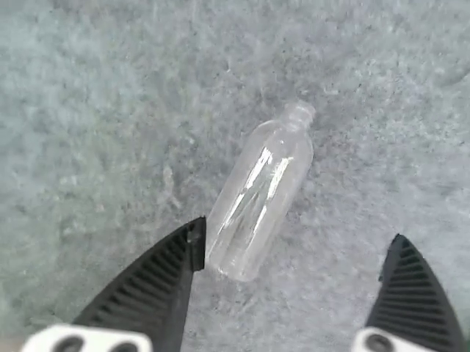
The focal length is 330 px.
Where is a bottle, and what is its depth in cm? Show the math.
Pixel: (253, 202)
Endpoints: (220, 271), (302, 101)
Span in the image = sqrt((302 - 220)^2 + (271 - 101)^2) = 189 px
True span ≈ 13.2 cm
Distance from the camera = focal length * true span / span in the image = 330 * 13.2 / 189 = 23.0 cm
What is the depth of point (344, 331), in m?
0.27
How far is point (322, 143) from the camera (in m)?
0.24
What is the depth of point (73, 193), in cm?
19.7
